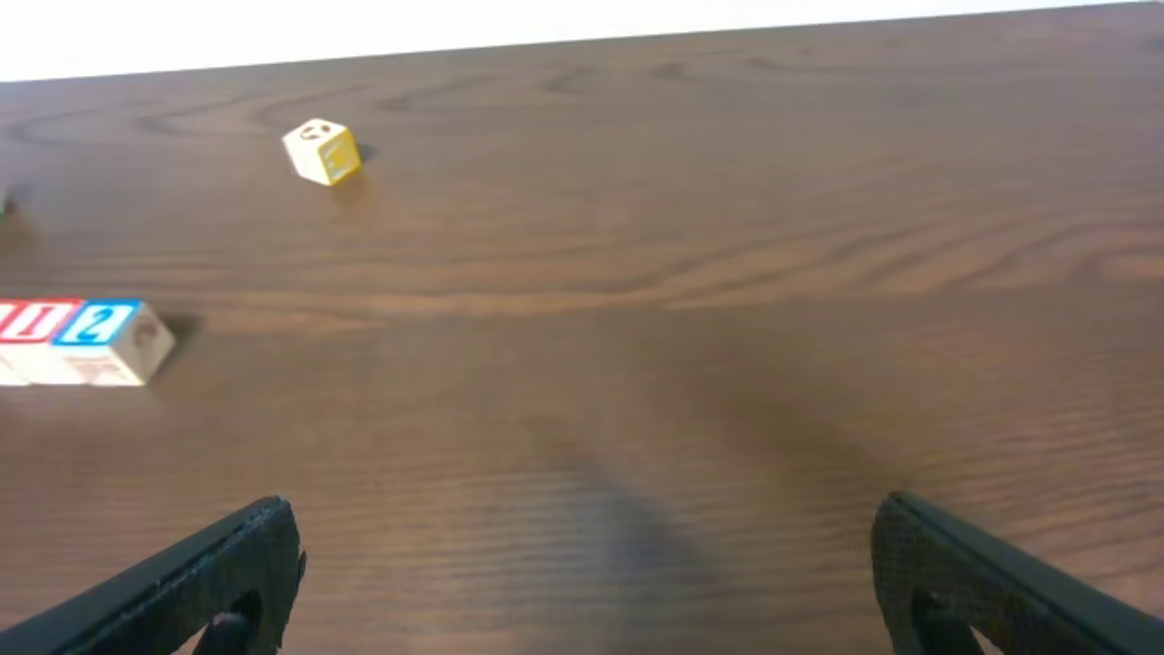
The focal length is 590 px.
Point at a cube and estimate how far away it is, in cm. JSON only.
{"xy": [39, 317], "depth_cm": 27.6}
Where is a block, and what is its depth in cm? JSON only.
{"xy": [321, 142], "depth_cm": 37.4}
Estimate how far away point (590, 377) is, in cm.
27.3
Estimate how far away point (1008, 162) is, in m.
0.370
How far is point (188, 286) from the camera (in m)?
0.331
